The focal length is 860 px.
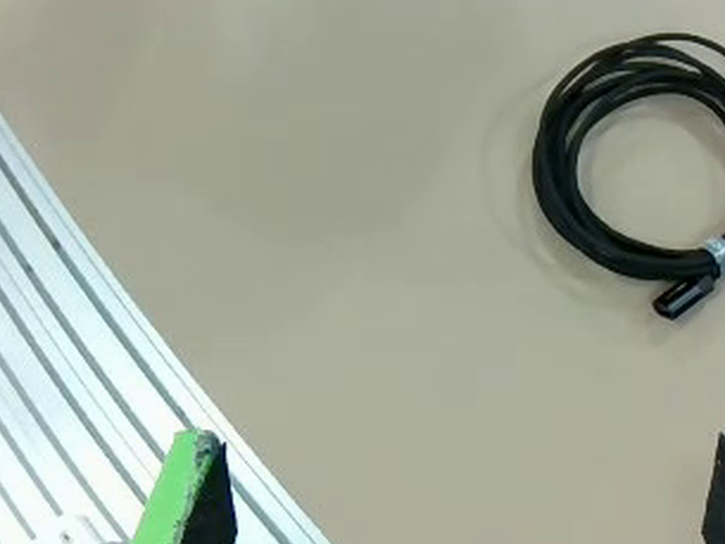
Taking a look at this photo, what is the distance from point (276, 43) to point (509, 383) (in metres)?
0.239

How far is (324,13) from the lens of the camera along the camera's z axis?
498mm

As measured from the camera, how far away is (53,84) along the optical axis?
20.09 inches

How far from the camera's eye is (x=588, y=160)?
0.456 metres

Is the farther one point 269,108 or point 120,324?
point 120,324

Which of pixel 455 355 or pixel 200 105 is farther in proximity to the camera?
pixel 200 105

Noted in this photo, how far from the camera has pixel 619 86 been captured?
44.9 centimetres

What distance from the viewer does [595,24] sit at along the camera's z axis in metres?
0.476

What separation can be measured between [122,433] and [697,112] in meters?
0.443

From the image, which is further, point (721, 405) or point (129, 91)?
point (129, 91)

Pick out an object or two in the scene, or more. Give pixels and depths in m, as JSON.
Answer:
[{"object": "tied coil", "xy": [659, 172], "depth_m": 0.450}]

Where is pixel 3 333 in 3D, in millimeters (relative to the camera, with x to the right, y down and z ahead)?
(-281, 50, 631)

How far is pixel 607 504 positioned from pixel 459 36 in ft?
0.898

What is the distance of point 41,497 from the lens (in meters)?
0.596

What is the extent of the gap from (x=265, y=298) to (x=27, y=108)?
0.204 metres

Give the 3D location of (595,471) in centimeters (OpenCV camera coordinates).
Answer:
(11.7, 10.2, 41.6)

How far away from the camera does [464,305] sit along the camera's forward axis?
1.461 ft

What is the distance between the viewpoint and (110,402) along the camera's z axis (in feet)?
1.988
